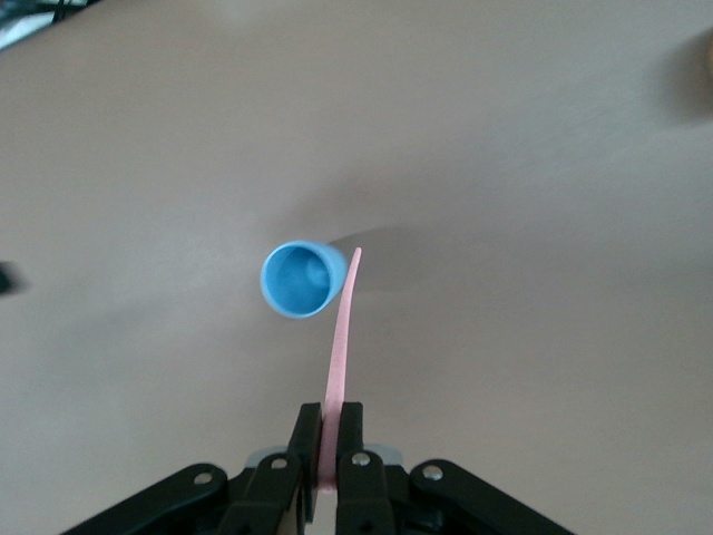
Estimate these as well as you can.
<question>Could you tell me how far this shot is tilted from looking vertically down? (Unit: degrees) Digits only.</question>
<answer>15</answer>
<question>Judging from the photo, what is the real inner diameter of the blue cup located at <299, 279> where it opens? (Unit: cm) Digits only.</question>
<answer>7.2</answer>
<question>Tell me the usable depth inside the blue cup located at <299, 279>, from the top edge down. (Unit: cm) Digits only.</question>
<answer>10.2</answer>
